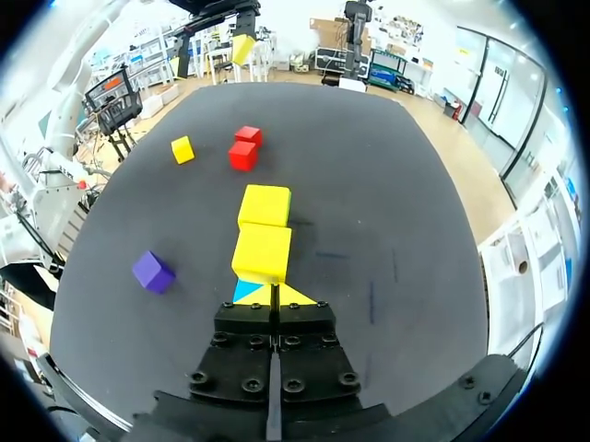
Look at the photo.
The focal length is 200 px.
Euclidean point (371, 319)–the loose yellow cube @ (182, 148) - 14 inches
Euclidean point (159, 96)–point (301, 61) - 104 inches
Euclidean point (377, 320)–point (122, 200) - 16 inches
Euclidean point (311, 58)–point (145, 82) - 145 inches
